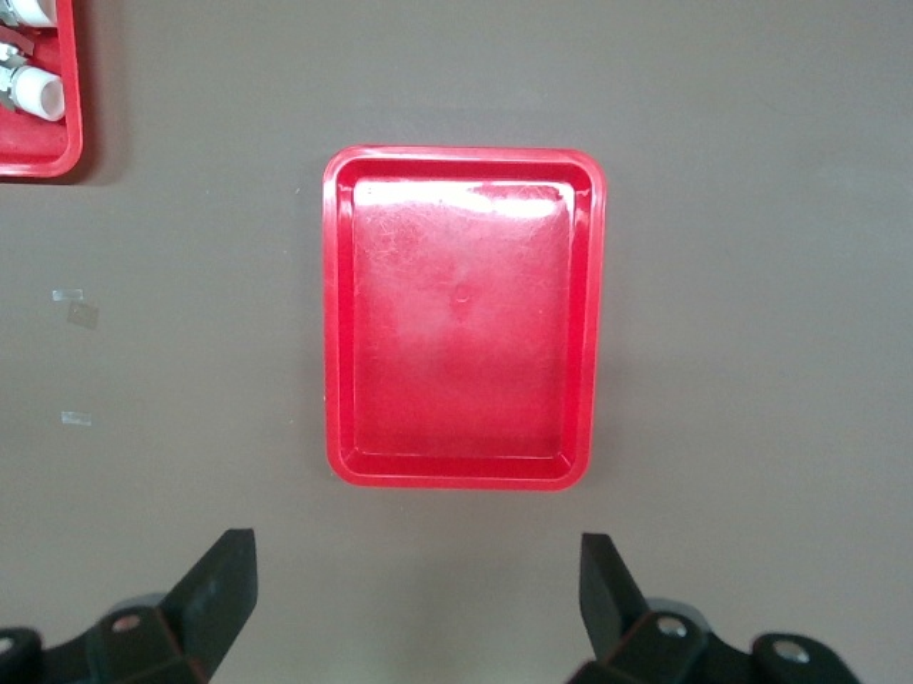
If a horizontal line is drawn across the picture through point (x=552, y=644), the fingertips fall above it.
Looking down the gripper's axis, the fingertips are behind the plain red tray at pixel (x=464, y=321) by 40.3cm.
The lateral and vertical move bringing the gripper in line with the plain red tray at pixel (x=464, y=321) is 1.9cm right and 3.7cm up.
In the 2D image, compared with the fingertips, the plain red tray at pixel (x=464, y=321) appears higher.
